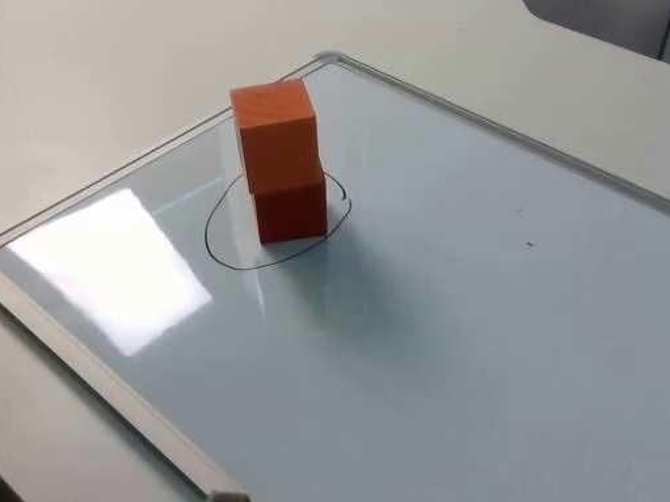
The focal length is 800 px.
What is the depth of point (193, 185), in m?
0.633
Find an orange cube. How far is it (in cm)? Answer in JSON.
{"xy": [275, 131], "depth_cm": 50.2}
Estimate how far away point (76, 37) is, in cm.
82.0
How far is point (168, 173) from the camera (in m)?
0.646
